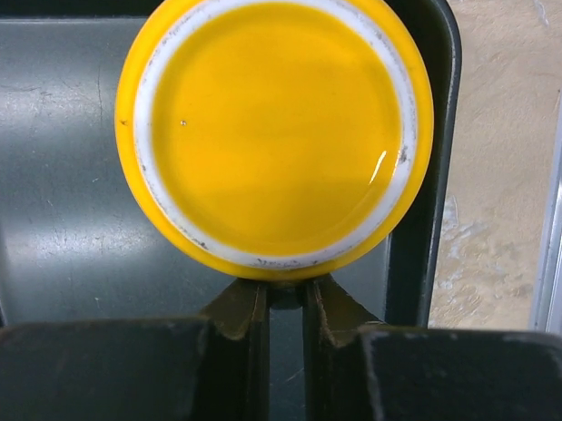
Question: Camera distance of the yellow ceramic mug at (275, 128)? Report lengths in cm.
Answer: about 8.9 cm

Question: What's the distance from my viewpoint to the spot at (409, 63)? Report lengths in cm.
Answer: about 8.6 cm

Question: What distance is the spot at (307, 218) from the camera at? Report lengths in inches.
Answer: about 3.7 in

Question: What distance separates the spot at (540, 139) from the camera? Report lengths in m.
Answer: about 0.176 m

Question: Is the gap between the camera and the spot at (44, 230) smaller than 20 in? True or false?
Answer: true

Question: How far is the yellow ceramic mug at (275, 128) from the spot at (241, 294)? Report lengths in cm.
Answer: about 4.4 cm

